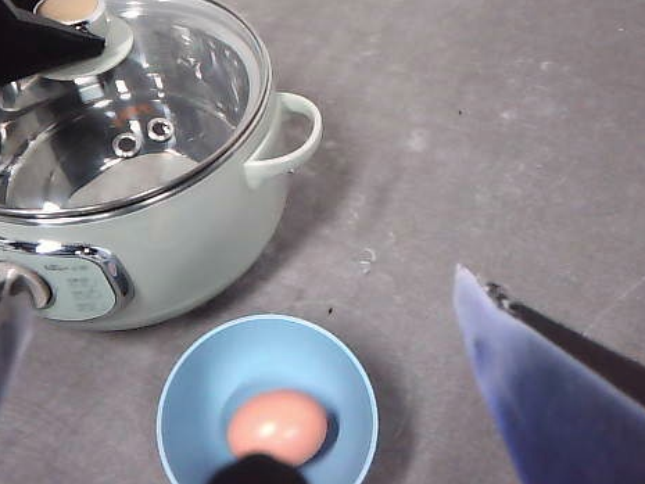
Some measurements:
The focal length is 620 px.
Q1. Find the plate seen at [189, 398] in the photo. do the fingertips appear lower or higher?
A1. In the photo, the fingertips appear higher than the plate seen at [189, 398].

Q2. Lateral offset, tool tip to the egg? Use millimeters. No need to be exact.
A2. Roughly 17 mm to the right for the egg.

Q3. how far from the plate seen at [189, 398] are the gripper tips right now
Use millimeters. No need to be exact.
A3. Close to 262 mm.

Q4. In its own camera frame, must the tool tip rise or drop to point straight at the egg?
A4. Down, toward the egg.

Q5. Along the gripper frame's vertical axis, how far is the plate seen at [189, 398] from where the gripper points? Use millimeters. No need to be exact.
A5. You'd move 186 mm down.

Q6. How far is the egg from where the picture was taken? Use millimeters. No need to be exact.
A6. The depth is 356 mm.

